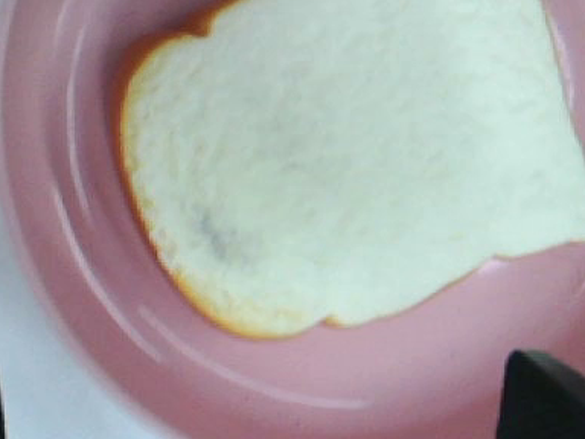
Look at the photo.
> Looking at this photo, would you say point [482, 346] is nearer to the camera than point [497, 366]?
no
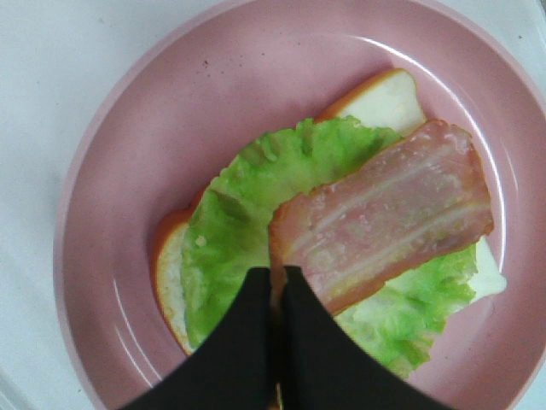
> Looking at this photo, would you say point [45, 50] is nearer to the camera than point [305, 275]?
no
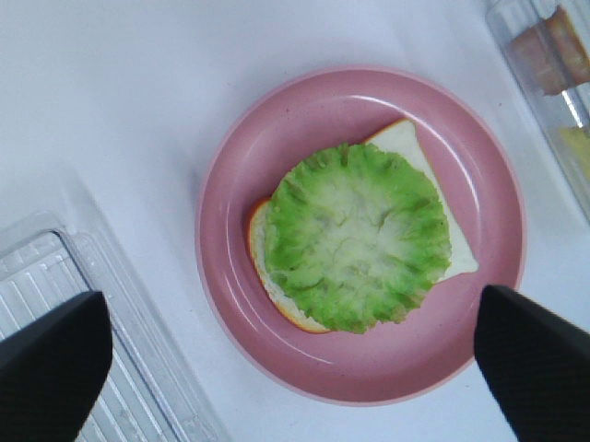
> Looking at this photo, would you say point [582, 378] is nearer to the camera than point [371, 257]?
yes
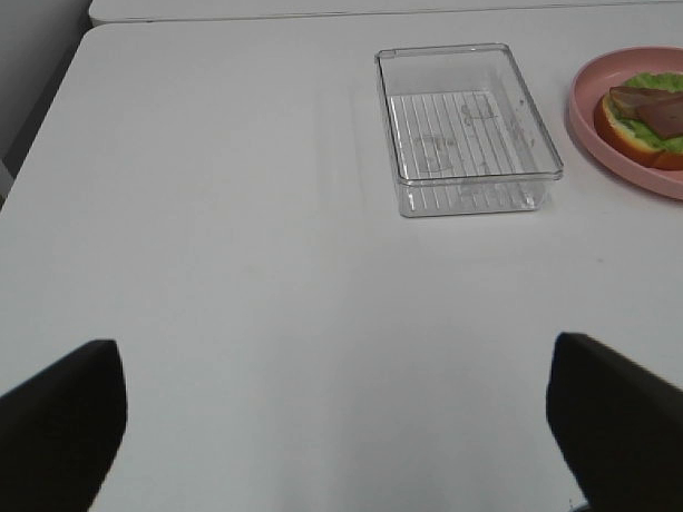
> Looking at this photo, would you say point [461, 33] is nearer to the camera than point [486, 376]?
no
